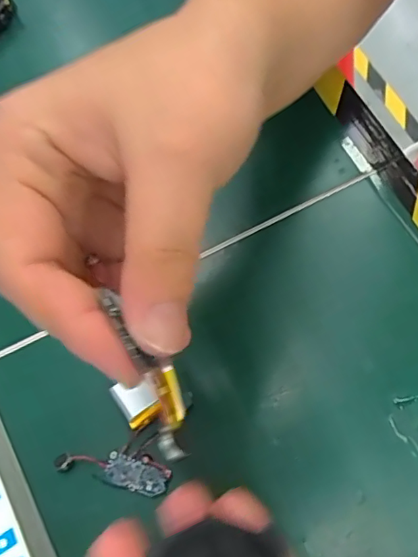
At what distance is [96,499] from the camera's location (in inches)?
8.94

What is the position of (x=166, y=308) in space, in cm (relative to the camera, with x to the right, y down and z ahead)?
(-1.0, 0.8, 13.8)

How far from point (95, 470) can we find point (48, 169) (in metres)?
0.142

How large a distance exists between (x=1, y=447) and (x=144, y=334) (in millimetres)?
143

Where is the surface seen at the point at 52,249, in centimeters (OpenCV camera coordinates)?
(-4.0, -0.7, 14.3)

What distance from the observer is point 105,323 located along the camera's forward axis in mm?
138

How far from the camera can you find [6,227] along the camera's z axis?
0.138 m

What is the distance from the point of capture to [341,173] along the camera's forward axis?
11.65 inches

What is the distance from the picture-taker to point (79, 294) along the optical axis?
5.52 inches

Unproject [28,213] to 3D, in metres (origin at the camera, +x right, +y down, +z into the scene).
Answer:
(-0.045, -0.016, 0.141)

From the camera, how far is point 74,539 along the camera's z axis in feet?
0.728

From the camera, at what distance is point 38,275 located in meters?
0.139

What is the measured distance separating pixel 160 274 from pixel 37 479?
0.472ft

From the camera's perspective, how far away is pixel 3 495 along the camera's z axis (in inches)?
9.13

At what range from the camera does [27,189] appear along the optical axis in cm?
14.2
